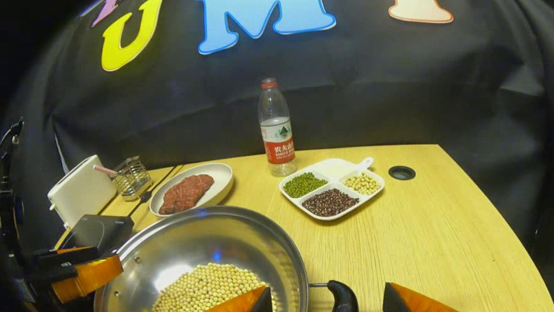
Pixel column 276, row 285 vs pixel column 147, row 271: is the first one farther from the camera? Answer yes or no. No.
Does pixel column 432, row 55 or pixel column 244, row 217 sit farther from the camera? Between pixel column 244, row 217 and pixel column 432, row 55, the one that lies farther from the camera is pixel column 432, row 55.
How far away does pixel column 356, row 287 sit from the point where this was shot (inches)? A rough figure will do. The camera sees pixel column 356, row 287 at a depth of 7 inches.
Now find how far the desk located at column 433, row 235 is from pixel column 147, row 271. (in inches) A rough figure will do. The real-world distance between pixel column 147, row 271 and the desk located at column 433, row 235 is approximately 16 inches.
